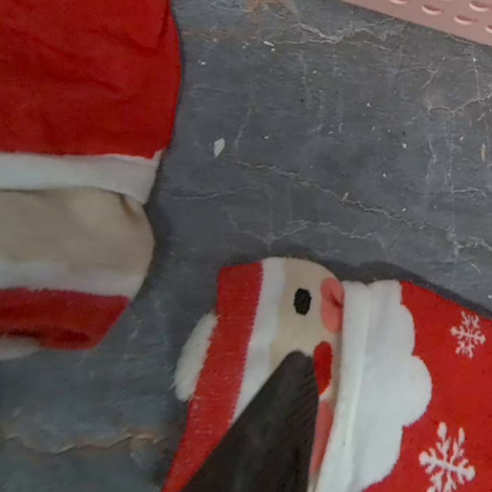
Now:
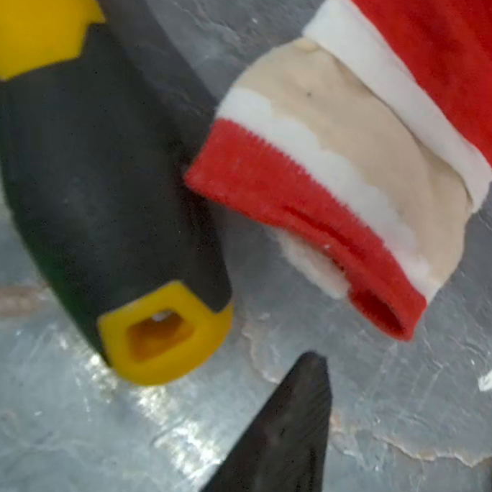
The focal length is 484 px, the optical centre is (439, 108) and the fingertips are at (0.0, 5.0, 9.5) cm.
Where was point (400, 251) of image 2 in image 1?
[55, 282]
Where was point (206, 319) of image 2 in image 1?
out of view
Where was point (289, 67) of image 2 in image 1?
out of view
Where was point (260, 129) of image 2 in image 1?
out of view
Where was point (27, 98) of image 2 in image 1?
out of view
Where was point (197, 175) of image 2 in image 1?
out of view
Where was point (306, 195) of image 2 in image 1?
out of view
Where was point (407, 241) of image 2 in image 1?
[48, 271]
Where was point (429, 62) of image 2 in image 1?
[2, 129]
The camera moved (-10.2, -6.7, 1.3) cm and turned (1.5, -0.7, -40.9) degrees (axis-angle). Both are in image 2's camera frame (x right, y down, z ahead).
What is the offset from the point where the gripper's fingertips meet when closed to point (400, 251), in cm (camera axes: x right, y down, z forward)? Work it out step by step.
In image 1: (55, 282)
Lens distortion: small
Corrected for the turn = (55, 282) rotated by (-1.5, 0.7, 40.9) degrees = (39, 3)
Disparity in x = 39 − 400 = -361 px
Pixels from centre = 39 − 439 = -400 px
Depth = (focal length × move right − pixels from centre × move ahead) ÷ disparity = (484 × (-10.2) − (-400) × 1.3) ÷ (-361) = (-4936.8 − (-520)) ÷ (-361) = -4416.8 ÷ (-361) = 12.2 cm
Right of the camera ≈ -1.0 cm
Down from the camera ≈ 3.4 cm
From the fingertips = (right, down, depth) − fingertips = (-1.0, 3.4, 12.2) − (0.0, 5.0, 9.5) = (-1.0, -1.6, 2.7) cm
Would the fingertips close on that exact spot? no
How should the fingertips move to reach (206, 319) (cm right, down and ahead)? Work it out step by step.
In image 1: out of view, so can't triangulate
Depth ≈ 10.3 cm
Right of the camera ≈ -5.0 cm
Down from the camera ≈ 4.2 cm
From the fingertips = (right, down, depth) − fingertips = (-5.0, 4.2, 10.3) − (0.0, 5.0, 9.5) = (-5.0, -0.8, 0.8) cm
Would the fingertips close on that exact spot? maybe
